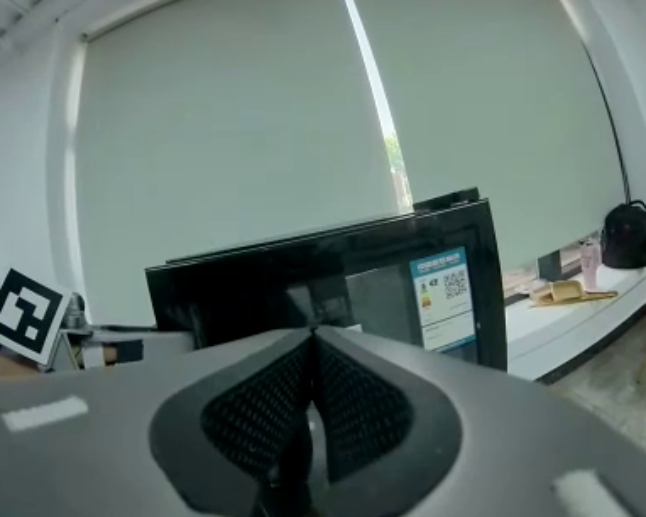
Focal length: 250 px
Looking through the camera, pixel <379, 36> is about 95.3 centimeters away.
Pixel <274, 71> sits 99.0 centimeters from the camera.
The distance from pixel <298, 264> to pixel <489, 7> is 189.3 centimeters.
The real-world distance between pixel <274, 71> and pixel <470, 293> is approximately 123.4 centimeters.
In camera coordinates, pixel <298, 264> has a depth of 24.7 centimeters.
In this image, the depth of pixel <470, 293> is roughly 26.4 centimeters.
Seen from the camera, pixel <313, 212> lies at a depth of 109.5 centimeters.
